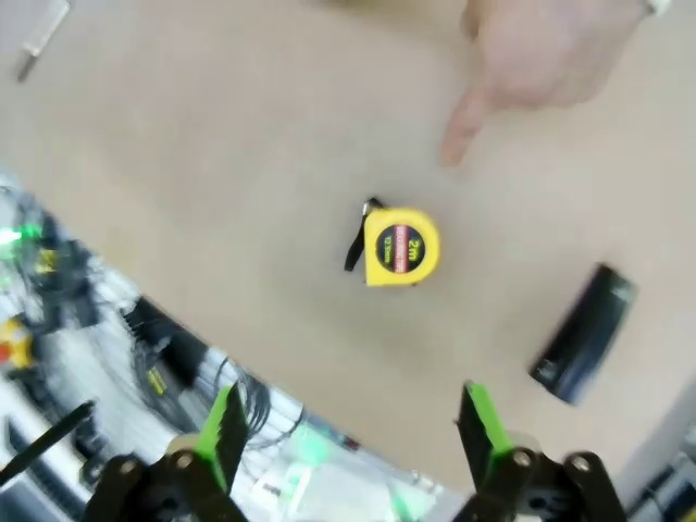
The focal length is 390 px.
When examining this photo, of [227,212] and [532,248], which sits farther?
[227,212]

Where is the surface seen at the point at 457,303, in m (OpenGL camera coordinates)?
(0.092, -0.029, -0.324)

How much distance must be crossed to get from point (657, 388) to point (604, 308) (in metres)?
0.151

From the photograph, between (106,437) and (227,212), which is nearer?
(227,212)

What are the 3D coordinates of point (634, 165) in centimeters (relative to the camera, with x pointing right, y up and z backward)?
(25.0, 9.1, -27.2)

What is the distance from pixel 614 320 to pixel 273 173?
1.020 feet

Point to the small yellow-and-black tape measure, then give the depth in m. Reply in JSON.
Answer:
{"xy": [400, 247], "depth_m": 0.302}

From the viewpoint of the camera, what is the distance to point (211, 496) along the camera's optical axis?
78 mm

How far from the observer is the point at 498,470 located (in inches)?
3.36

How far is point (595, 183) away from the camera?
28.3 centimetres

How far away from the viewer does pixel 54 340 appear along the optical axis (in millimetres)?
616

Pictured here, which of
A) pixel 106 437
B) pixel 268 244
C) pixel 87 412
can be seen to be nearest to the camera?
pixel 268 244

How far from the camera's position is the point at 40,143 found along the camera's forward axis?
37.5 centimetres

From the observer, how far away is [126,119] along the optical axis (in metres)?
0.347

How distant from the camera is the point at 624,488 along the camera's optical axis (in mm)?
1191

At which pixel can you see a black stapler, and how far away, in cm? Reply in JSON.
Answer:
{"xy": [585, 334], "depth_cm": 26.9}

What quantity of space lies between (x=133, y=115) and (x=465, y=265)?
357 millimetres

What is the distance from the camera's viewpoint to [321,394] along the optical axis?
0.363 meters

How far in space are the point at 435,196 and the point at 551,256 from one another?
0.112m
